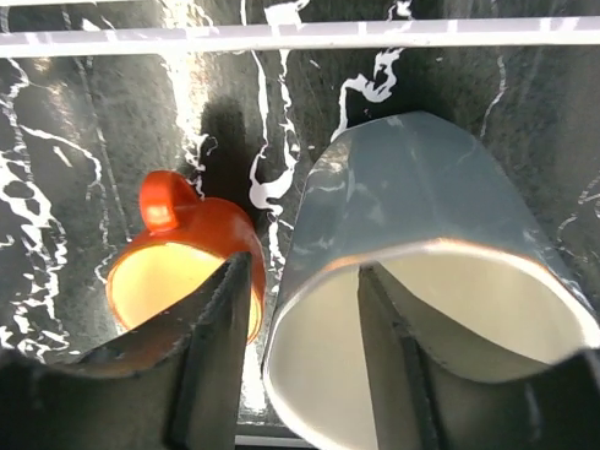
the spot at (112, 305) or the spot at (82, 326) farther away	the spot at (82, 326)
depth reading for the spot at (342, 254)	4.2 in
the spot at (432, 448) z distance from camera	2.5 in
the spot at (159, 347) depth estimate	3.2 in
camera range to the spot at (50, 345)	12.0 in
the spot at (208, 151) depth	8.6 in
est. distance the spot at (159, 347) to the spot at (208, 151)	5.8 in
